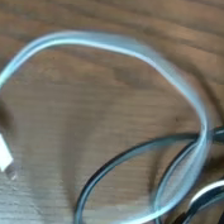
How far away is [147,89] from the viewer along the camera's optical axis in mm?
279

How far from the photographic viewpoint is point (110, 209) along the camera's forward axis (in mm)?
275

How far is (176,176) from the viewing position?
0.950 ft

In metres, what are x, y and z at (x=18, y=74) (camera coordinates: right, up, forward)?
(-0.058, 0.023, 0.250)

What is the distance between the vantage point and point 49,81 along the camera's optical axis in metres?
0.257

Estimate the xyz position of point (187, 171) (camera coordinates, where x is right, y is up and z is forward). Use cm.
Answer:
(5.2, -4.2, 29.2)

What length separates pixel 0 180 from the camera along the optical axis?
0.250 metres

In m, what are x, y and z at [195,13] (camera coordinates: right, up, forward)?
(0.053, 0.064, 0.287)

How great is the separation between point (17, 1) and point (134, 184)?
0.457 ft

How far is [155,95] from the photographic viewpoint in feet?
0.921

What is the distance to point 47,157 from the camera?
25.9 centimetres

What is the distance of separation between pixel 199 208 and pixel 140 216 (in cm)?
4.1

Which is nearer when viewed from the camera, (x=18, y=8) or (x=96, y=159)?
(x=18, y=8)

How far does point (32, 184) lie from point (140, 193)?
2.96 inches

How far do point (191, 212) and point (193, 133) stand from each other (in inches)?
2.12

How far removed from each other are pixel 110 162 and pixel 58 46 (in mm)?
82

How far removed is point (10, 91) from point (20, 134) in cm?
2.7

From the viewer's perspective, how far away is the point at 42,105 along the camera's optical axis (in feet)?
0.840

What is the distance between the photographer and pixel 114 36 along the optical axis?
269 mm
